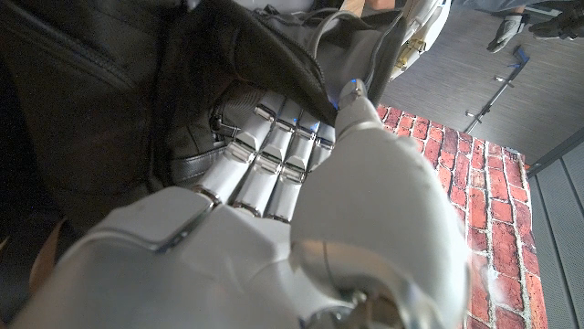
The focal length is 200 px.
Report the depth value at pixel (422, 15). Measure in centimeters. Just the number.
40.1
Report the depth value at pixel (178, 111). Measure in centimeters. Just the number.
15.8
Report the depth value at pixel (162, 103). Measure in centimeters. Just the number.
14.7
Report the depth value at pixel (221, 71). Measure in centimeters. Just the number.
15.8
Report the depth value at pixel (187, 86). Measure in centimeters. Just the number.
15.4
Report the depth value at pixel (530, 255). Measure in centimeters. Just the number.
63.1
